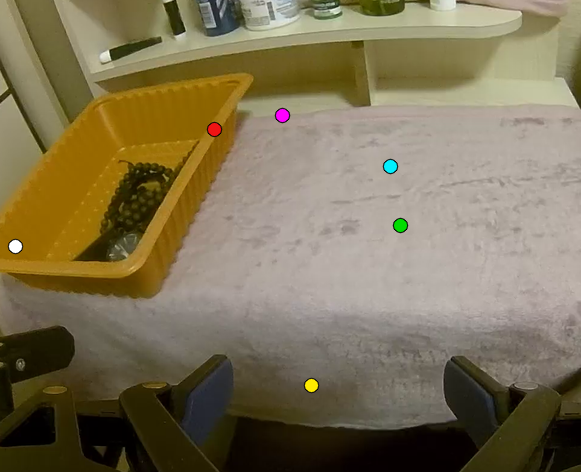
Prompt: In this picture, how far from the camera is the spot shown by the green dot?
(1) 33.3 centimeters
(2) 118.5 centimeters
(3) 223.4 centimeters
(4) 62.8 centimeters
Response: (1) 33.3 centimeters

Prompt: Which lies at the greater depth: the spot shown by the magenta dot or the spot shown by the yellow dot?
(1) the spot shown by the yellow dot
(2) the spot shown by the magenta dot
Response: (2) the spot shown by the magenta dot

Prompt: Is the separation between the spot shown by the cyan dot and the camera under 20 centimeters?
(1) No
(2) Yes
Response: (1) No

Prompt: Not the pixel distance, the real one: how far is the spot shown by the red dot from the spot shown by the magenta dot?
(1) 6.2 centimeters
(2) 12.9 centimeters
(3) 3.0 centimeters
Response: (2) 12.9 centimeters

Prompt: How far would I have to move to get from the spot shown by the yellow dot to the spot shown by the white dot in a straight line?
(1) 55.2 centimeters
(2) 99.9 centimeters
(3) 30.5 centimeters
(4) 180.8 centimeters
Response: (3) 30.5 centimeters

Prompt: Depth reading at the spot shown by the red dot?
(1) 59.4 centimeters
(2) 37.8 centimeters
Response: (2) 37.8 centimeters

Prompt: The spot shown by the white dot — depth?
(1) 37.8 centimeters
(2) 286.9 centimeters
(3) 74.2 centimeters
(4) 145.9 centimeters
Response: (1) 37.8 centimeters

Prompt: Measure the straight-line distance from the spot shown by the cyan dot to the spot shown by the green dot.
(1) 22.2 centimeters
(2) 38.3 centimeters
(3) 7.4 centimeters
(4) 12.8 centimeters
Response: (3) 7.4 centimeters

